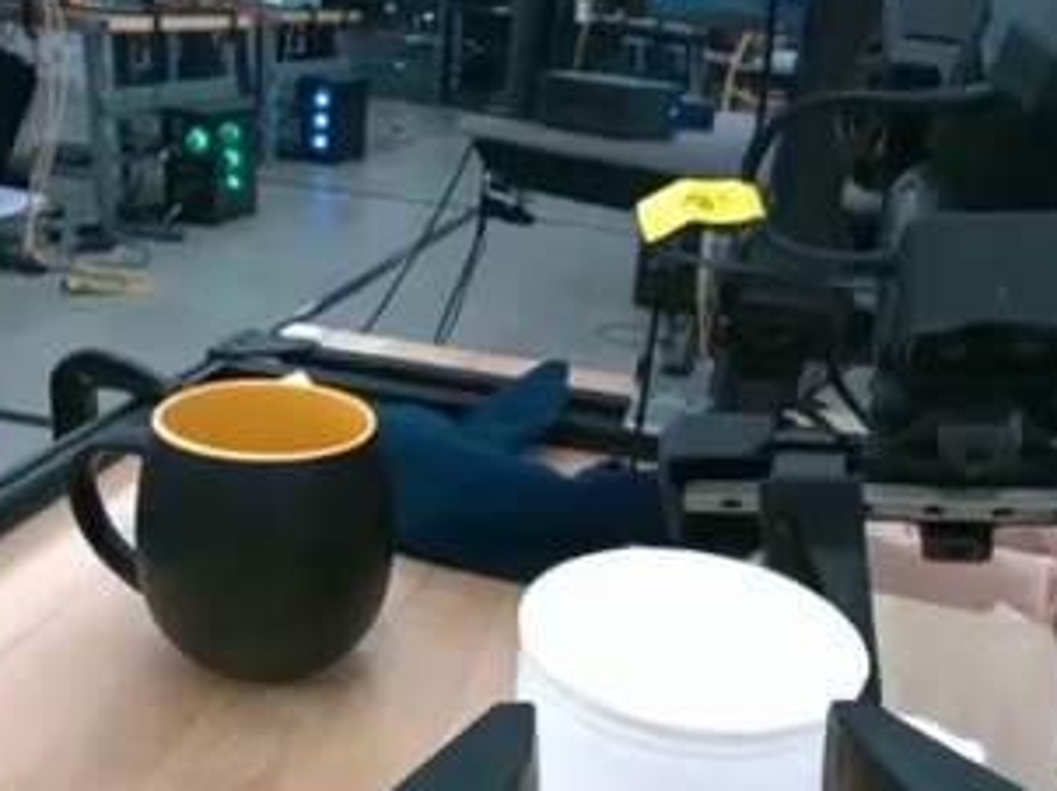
**Is the dark mug's pixel x-coordinate less than half the image width?**
yes

**To push the dark mug off the nearer of the photo's left and right edges, which side of it do I poke, right or left?**
right

